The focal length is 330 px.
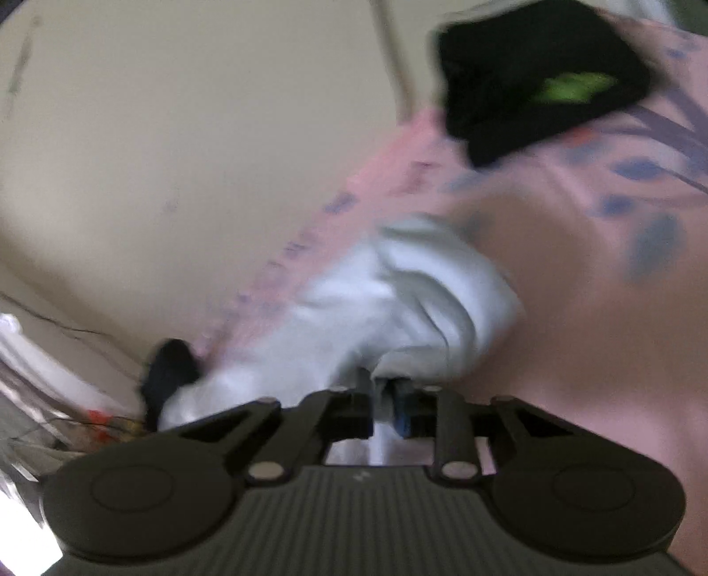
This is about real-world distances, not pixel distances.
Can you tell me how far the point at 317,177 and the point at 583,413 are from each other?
47.1 cm

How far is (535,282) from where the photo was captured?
16.2cm

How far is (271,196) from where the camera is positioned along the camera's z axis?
1.648ft

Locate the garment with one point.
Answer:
(398, 301)

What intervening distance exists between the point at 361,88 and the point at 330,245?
8.81 inches

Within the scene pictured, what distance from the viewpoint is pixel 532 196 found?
0.19 metres

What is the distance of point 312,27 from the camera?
313 mm

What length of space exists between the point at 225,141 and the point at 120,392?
0.81 m

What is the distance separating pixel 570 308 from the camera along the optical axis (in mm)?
139

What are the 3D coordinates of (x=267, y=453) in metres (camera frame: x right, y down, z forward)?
(-0.020, 0.031, 0.064)

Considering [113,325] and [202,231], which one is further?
[113,325]

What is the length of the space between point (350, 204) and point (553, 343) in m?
0.39

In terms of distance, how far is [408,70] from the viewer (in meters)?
0.36

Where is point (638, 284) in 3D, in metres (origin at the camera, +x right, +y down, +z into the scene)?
(0.126, -0.011, 0.113)

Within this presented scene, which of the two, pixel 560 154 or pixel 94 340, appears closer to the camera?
pixel 560 154

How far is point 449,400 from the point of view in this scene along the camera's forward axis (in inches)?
3.68

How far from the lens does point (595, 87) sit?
16.1 centimetres
